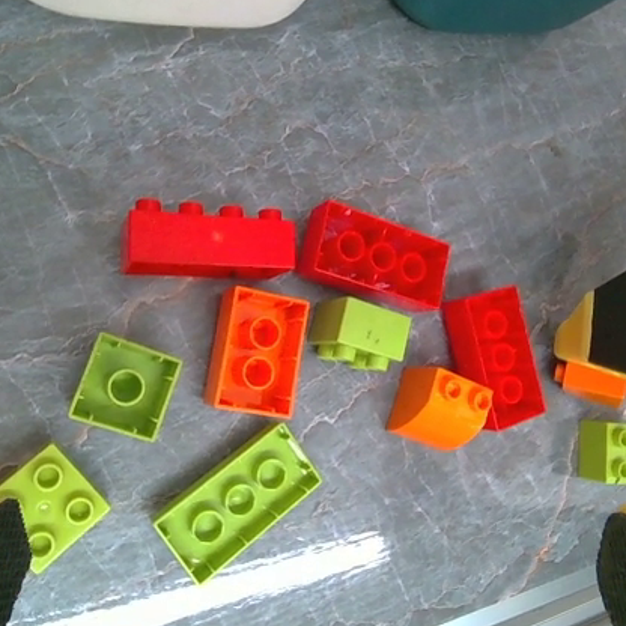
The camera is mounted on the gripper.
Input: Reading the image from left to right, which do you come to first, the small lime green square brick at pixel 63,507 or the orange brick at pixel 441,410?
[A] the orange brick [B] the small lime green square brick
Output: B
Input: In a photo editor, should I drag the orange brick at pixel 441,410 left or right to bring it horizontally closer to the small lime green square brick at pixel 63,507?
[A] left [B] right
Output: A
